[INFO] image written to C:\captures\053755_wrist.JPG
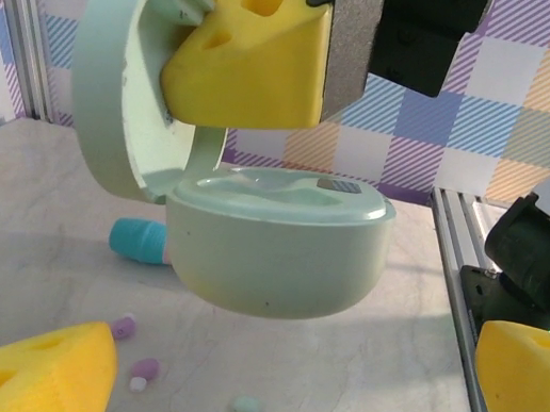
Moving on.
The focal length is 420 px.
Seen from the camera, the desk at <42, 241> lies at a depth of 18.7 in.
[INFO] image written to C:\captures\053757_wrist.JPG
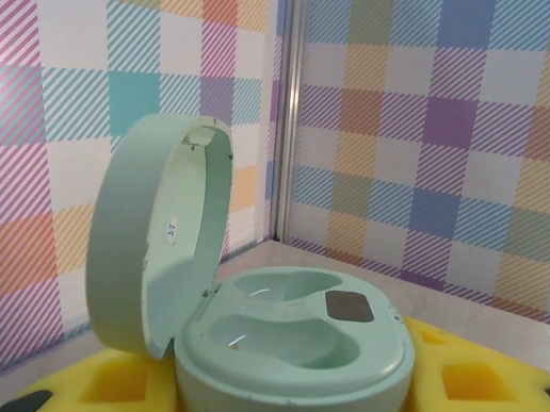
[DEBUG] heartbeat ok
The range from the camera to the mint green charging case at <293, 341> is 2.8 in.
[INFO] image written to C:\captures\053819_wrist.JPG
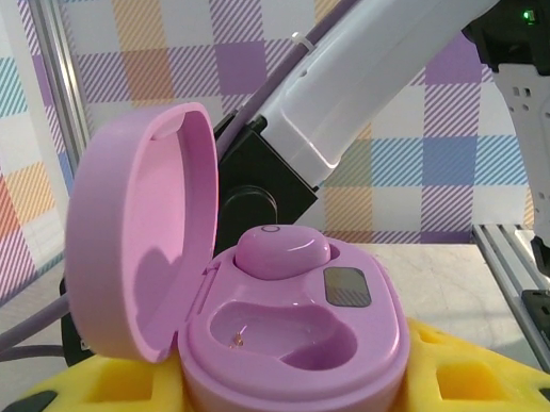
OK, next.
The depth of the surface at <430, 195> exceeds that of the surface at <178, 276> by 25.5 in.
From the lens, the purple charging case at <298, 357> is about 2.7 in away.
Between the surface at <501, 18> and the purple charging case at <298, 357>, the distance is 11.8 in.
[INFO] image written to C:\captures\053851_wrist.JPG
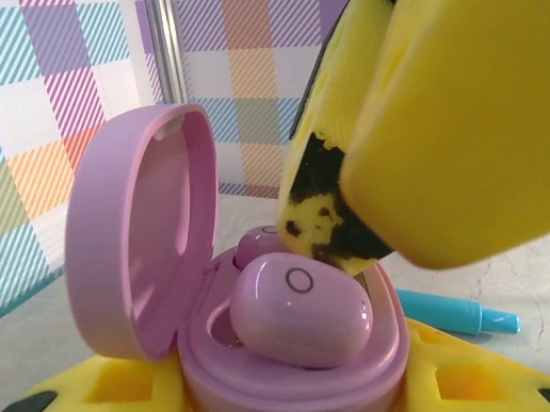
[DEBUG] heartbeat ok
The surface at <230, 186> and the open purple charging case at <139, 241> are 31.9 in apart.
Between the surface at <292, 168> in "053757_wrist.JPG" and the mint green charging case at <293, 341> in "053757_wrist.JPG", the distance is 34.8 in.
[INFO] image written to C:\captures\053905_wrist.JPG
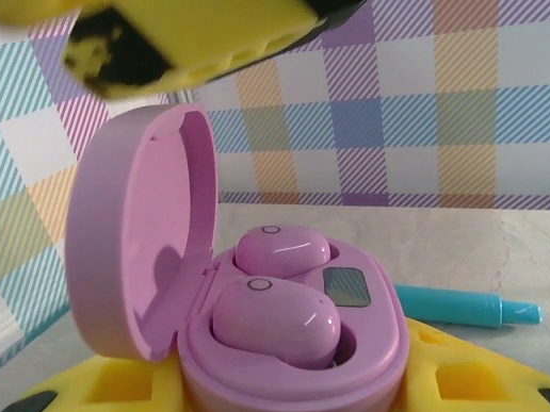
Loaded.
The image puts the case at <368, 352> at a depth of 2.5 in.
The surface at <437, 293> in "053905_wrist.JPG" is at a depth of 16.8 in.
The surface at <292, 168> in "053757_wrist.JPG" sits 37.3 in from the camera.
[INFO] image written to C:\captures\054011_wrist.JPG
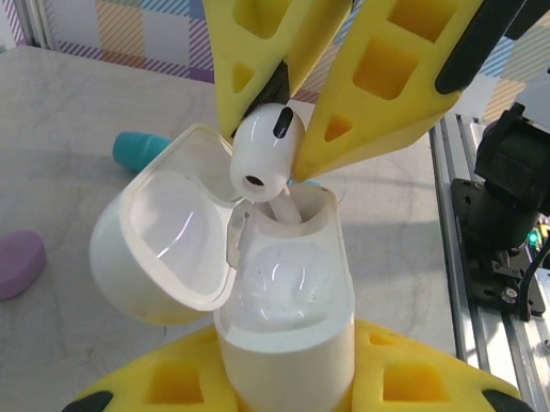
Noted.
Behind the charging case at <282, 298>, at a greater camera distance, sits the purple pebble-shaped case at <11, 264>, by 11.0 in.
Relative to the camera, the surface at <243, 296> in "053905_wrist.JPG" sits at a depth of 2.7 in.
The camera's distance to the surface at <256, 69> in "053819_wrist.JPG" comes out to 28.2 in.
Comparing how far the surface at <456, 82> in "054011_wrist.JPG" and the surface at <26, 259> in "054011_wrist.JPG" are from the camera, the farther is the surface at <26, 259> in "054011_wrist.JPG".
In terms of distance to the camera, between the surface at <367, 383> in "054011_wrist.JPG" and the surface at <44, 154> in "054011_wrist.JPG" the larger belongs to the surface at <44, 154> in "054011_wrist.JPG".
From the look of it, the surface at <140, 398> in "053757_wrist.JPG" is 2.8 in from the camera.
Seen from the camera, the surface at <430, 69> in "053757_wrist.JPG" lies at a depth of 29.5 in.
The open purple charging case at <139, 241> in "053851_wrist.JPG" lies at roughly 2.9 in from the camera.
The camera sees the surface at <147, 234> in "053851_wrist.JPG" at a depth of 3.0 in.
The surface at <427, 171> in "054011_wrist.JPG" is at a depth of 21.8 in.
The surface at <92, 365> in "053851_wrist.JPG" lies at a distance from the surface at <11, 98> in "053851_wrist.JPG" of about 23.0 in.
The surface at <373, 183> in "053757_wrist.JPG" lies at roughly 33.9 in from the camera.
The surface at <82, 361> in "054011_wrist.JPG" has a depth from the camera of 12.3 in.
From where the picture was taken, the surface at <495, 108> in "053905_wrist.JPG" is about 24.3 in away.
